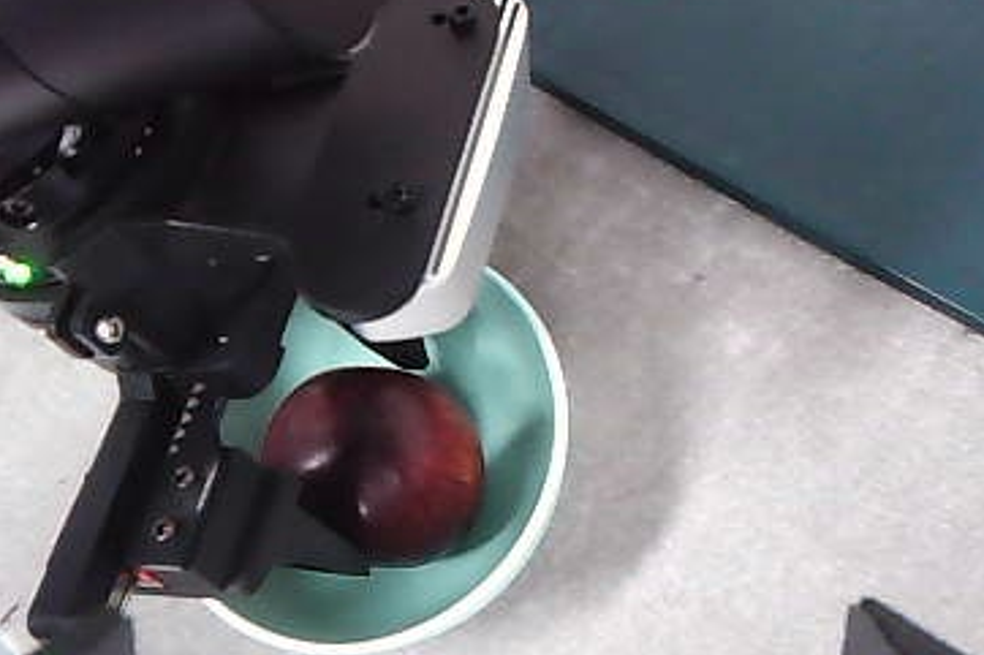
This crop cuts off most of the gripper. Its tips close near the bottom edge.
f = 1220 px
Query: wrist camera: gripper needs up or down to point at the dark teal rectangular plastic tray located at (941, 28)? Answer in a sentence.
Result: Nudge it up.
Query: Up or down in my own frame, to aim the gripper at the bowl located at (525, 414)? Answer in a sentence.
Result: It's down in the gripper's frame.
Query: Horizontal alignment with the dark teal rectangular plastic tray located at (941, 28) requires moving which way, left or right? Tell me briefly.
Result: Right, that's it.
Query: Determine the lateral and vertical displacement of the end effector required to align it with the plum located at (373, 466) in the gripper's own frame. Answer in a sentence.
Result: The gripper should go 3.2 centimetres to the left and 7.6 centimetres down.
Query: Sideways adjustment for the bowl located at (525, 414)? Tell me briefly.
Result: Looks like 1.1 centimetres to the right.
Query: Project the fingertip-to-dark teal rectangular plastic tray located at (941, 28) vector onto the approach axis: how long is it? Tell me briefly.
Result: Something like 29.9 centimetres.
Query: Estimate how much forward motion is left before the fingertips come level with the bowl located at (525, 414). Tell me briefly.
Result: Around 22.9 centimetres to go.
